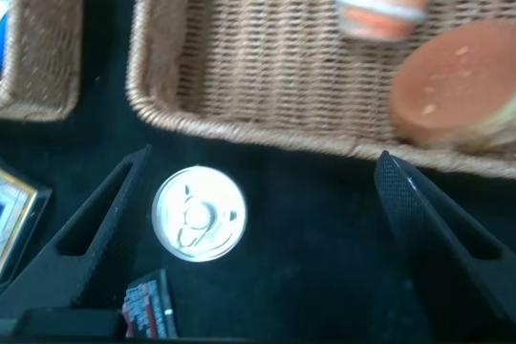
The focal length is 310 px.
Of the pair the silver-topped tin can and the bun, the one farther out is the silver-topped tin can.
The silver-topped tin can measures 68 mm across.
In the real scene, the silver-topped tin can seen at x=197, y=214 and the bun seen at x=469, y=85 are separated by 180 mm, point to point.
